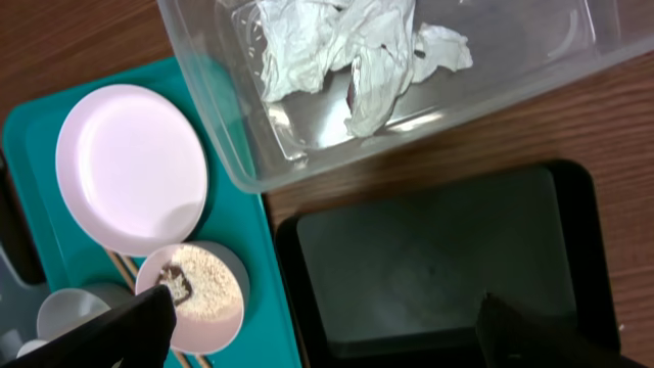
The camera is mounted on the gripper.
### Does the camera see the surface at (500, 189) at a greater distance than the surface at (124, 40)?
Nope.

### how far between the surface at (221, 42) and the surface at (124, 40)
Around 0.121 m.

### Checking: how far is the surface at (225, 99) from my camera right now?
Around 0.309 m.

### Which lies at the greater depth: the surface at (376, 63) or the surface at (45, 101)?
The surface at (45, 101).

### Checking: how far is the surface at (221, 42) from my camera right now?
Around 0.327 m.

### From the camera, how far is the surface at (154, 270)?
Around 0.356 m.

